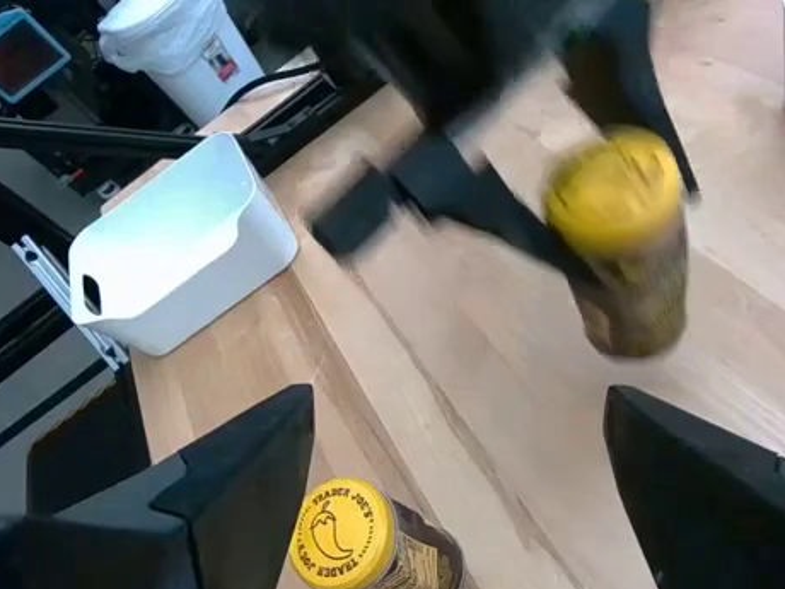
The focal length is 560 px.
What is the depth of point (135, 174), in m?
2.540
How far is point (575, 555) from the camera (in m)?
0.295
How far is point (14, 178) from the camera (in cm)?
297.7
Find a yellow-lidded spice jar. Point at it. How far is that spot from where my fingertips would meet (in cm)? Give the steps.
Where the fingertips would meet: at (459, 403), depth ≈ 10.9 cm
Yellow-lidded spice jar: at (615, 212), depth ≈ 19.3 cm
Ahead = object depth − fingertip depth = 19.3 − 10.9 = 8.4 cm
Right of the fingertips ≈ 6.3 cm
Down from the fingertips ≈ -5.2 cm
Total distance = √(ahead² + right² + down²) = √(8.4² + 6.3² + (-5.2)²) = 11.7 cm
